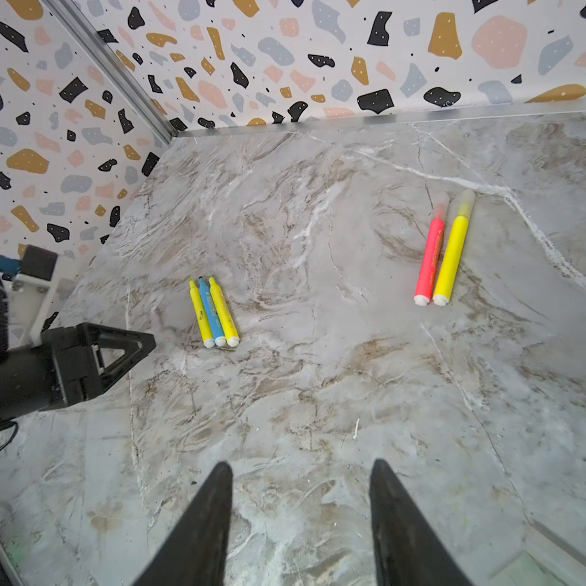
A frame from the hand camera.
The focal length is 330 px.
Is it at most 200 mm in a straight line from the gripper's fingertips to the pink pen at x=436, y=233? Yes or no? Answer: no
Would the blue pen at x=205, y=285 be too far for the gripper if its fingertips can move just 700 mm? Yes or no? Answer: no
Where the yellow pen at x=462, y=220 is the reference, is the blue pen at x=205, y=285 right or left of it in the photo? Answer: left
